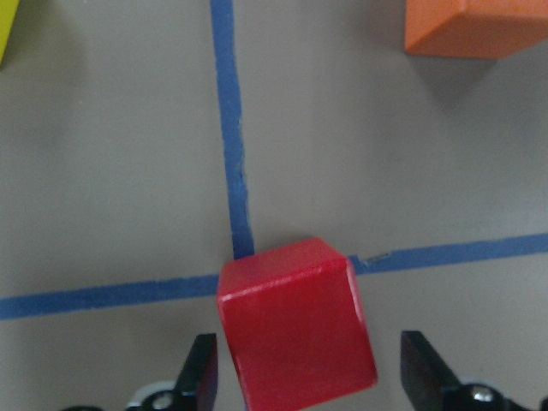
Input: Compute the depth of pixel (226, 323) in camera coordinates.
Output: 15 centimeters
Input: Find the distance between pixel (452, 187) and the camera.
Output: 20 centimeters
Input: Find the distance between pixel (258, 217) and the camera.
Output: 20 centimeters
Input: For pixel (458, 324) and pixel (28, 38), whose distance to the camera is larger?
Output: pixel (458, 324)
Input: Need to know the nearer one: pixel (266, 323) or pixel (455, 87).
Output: pixel (266, 323)
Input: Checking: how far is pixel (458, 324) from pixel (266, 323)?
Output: 12 centimeters
